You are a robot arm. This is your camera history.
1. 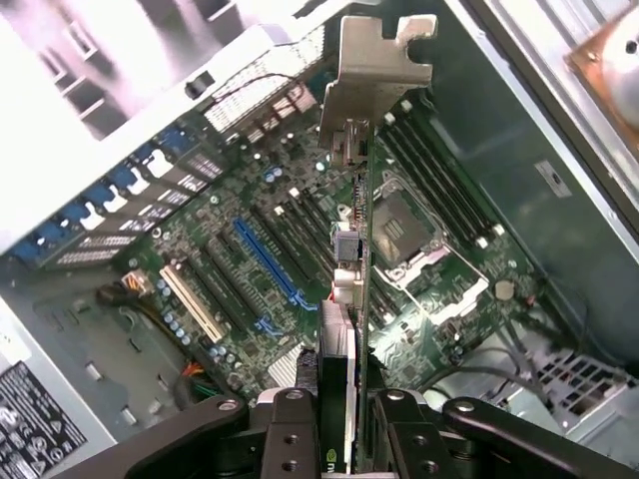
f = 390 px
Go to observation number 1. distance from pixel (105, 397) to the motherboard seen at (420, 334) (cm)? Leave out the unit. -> 27.4
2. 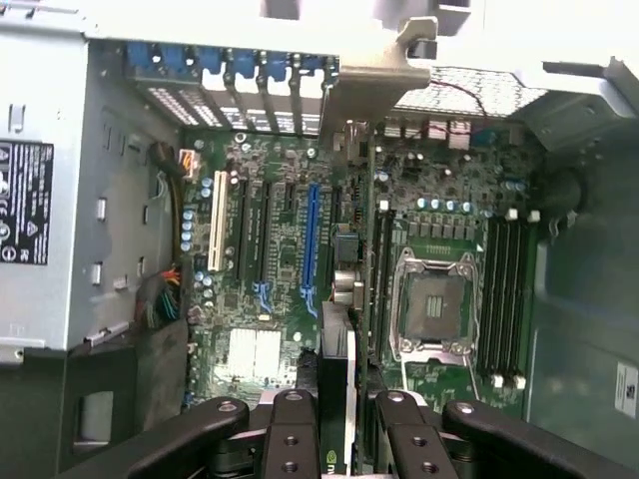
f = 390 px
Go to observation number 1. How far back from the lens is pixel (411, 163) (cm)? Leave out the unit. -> 38.4
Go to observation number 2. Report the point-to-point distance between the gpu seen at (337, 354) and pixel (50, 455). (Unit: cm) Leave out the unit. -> 18.2
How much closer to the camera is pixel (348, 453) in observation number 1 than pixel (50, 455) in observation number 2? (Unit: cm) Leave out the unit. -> 8.0
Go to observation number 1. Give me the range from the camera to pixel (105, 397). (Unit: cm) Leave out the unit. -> 25.6
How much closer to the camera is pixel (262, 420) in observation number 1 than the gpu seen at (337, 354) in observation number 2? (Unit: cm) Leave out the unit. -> 2.5
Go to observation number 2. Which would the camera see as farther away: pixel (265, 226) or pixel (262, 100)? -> pixel (265, 226)
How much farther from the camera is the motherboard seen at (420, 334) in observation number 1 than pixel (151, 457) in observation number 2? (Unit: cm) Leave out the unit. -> 30.9
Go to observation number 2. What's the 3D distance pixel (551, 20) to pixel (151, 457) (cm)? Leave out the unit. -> 47.3
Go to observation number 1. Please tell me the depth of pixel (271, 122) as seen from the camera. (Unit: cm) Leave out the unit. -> 36.4
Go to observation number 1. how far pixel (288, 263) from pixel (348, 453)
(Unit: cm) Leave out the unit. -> 26.6
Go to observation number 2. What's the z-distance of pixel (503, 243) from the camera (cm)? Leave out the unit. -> 35.4
